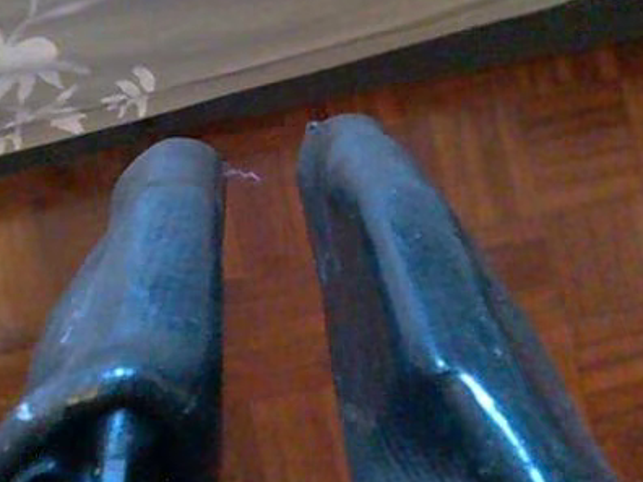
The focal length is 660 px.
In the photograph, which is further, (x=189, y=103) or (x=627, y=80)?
(x=627, y=80)

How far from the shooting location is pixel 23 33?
0.325 m

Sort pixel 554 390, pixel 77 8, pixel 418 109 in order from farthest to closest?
pixel 418 109, pixel 77 8, pixel 554 390

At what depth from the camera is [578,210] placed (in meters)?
0.757

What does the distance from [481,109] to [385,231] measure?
703mm

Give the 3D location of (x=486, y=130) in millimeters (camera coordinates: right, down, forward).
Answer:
(181, -123, 737)

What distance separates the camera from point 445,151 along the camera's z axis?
72.9cm

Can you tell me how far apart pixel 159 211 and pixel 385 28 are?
40.6 centimetres

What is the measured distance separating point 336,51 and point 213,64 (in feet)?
0.298

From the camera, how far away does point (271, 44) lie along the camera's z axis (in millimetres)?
416

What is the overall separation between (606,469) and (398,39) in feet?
1.425

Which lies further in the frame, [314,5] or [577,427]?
[314,5]

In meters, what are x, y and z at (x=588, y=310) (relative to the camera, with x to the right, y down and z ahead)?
(0.298, 0.077, 0.771)

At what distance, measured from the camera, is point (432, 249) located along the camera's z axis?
0.065m

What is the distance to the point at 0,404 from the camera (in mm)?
649

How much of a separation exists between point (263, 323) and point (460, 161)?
279 millimetres

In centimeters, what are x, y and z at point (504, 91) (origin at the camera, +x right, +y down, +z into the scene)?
(20.0, -16.6, 73.5)

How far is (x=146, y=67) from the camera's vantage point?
0.402 metres

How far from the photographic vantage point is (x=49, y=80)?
0.381m

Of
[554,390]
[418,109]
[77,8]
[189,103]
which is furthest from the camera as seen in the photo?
[418,109]

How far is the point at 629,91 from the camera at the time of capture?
760 mm

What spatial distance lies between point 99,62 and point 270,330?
38.3cm

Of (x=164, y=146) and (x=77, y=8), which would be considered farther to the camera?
(x=77, y=8)
